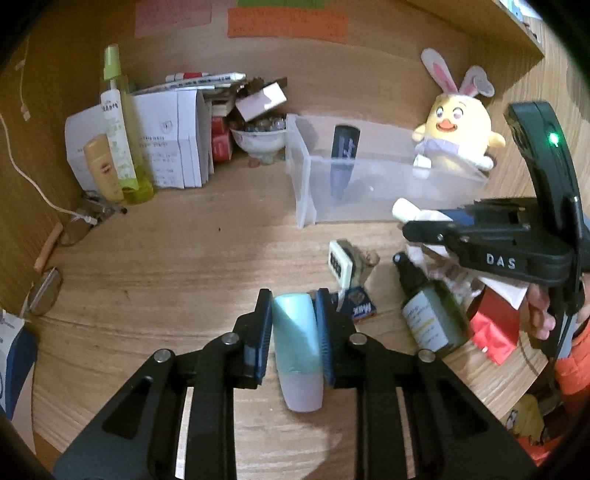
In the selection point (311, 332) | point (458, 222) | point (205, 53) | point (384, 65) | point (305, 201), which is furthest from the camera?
point (384, 65)

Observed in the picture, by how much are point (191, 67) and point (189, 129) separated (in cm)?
19.0

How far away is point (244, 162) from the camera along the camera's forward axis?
0.340 meters

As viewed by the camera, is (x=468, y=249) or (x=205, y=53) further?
(x=205, y=53)

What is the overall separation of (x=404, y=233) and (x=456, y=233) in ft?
0.193

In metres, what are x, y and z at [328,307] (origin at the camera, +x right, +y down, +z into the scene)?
(0.015, 0.031, 0.097)

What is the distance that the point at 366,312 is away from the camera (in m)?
0.156

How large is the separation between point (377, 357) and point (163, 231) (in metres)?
0.235

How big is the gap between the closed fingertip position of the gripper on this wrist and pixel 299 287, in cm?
5.0

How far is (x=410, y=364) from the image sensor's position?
63 millimetres

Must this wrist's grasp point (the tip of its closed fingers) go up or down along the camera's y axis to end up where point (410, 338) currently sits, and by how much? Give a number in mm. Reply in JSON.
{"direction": "down", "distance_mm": 42}

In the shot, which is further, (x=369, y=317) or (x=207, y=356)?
(x=369, y=317)

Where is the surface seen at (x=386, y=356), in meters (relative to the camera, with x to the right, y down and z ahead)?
(0.030, 0.039, 0.064)

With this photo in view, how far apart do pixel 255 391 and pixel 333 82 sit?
18.08 inches

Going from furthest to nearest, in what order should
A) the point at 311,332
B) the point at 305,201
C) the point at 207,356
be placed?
the point at 305,201, the point at 311,332, the point at 207,356

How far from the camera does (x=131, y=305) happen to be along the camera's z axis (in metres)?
0.151

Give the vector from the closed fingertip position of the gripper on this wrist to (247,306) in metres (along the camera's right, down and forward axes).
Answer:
(-0.036, 0.017, 0.034)

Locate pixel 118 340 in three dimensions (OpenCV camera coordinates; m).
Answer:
(-0.140, 0.081, 0.126)

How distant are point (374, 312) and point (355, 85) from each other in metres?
0.405

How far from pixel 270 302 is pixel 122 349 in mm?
134

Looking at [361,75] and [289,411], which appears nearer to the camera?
[289,411]

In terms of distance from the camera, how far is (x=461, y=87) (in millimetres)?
299

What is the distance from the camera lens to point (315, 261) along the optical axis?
20.2 cm

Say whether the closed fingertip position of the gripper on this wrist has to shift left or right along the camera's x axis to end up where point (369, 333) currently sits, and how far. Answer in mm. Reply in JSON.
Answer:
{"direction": "right", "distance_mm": 56}

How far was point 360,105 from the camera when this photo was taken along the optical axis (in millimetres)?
382

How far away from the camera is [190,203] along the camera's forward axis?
10.09 inches

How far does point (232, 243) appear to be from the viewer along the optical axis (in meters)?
0.212
